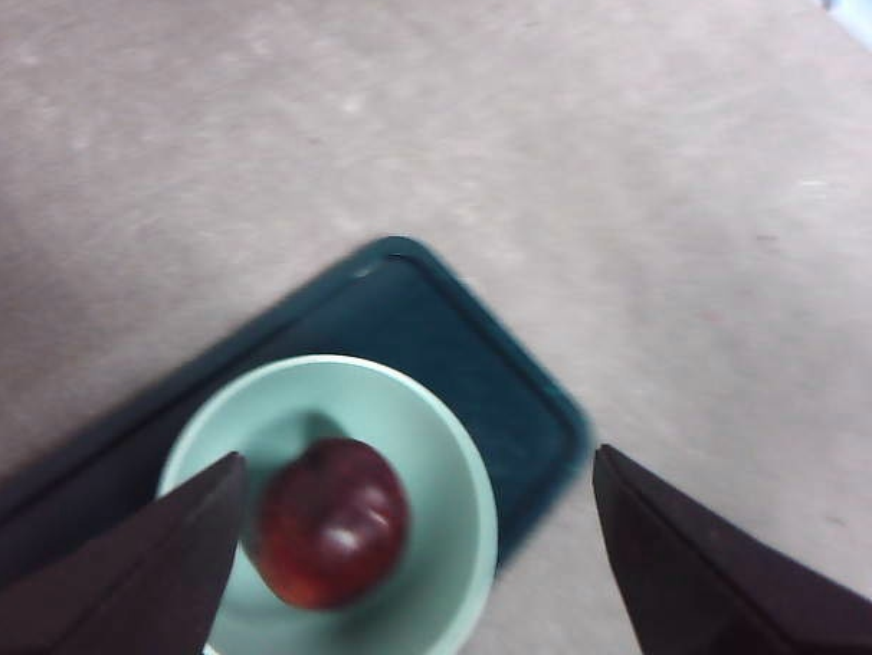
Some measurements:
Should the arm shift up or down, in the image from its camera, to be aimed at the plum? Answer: Down
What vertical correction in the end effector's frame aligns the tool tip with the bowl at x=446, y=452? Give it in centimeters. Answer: Down 8.2cm
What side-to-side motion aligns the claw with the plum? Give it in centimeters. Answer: Left 3.5cm
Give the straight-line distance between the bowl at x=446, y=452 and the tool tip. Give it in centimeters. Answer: 15.6cm
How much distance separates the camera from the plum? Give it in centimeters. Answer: 25.1cm
